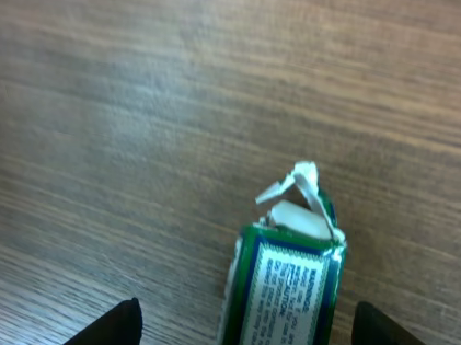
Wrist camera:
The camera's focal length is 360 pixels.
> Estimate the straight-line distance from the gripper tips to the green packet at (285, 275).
0.018 m.
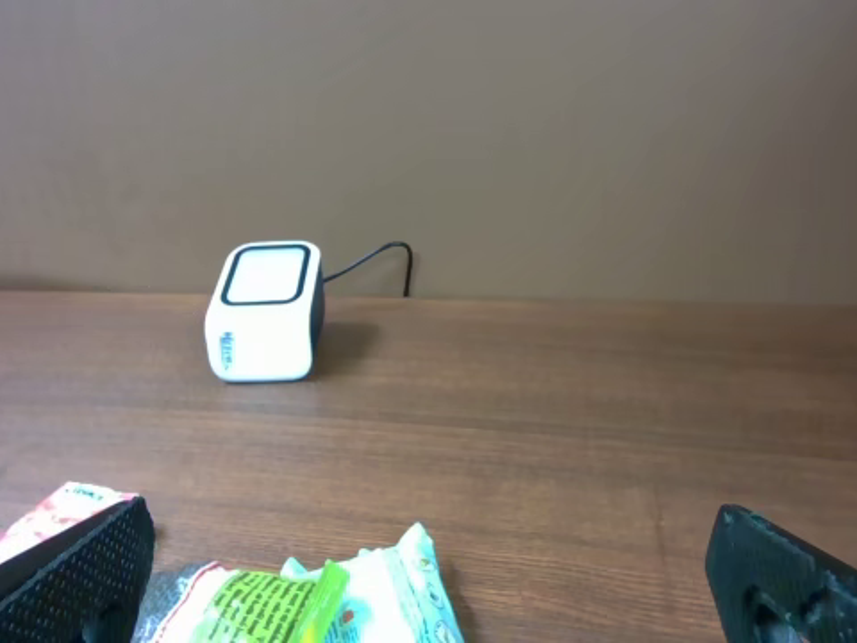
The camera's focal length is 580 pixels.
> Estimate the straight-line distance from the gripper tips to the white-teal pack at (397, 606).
0.185 m.
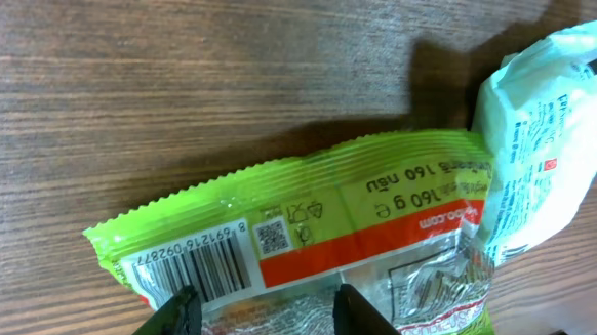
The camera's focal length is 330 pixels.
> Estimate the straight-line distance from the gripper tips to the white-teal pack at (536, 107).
0.106 m.
